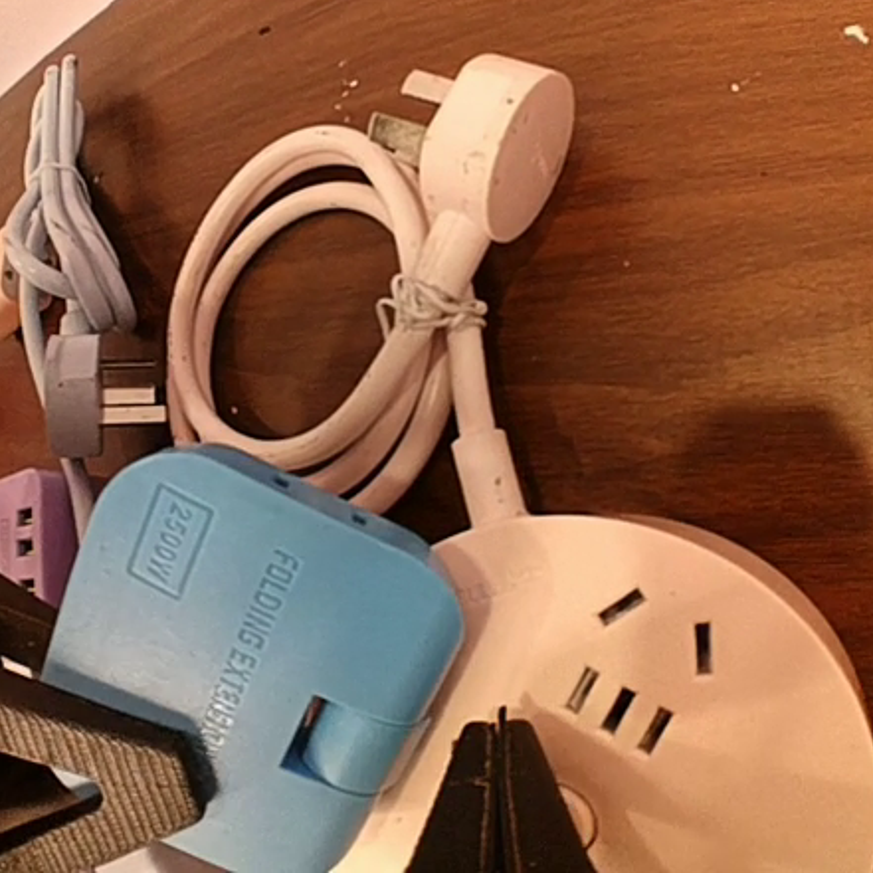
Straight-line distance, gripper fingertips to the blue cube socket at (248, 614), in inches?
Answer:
The gap is 1.7 inches.
